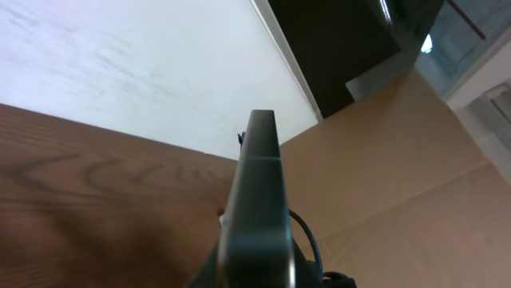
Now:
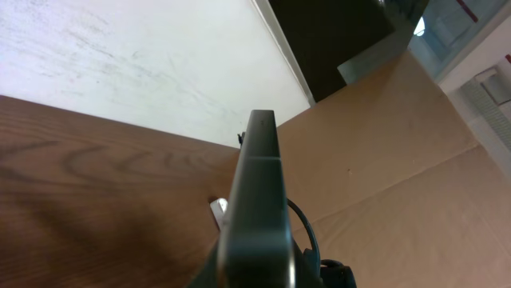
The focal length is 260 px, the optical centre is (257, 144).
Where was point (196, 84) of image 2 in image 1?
[208, 101]
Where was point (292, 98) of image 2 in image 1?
[300, 114]
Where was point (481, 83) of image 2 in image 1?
[492, 100]
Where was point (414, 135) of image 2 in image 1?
[422, 152]
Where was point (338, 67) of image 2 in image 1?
[346, 84]
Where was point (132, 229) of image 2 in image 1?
[145, 240]
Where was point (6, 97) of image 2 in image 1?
[36, 112]
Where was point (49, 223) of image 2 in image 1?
[69, 232]
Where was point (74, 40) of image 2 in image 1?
[100, 61]
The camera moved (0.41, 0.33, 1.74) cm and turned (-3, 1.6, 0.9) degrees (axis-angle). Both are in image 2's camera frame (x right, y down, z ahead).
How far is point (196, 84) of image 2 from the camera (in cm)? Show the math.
Match in image 1: (208, 101)
Lens distortion: small
Without the rotation = (208, 101) rotated by (3, -1.6, -0.9) degrees = (199, 87)
Disparity in x = 199 - 196 = 3 px, too small to triangulate
Depth by eye ≈ 55.4 cm
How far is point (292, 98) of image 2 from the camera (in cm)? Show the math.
Match in image 1: (300, 114)
Lens distortion: small
Without the rotation = (300, 114) rotated by (3, -1.6, -0.9) degrees = (292, 100)
Disparity in y = 100 - 98 = 2 px, too small to triangulate
Depth by eye ≈ 89.4 cm
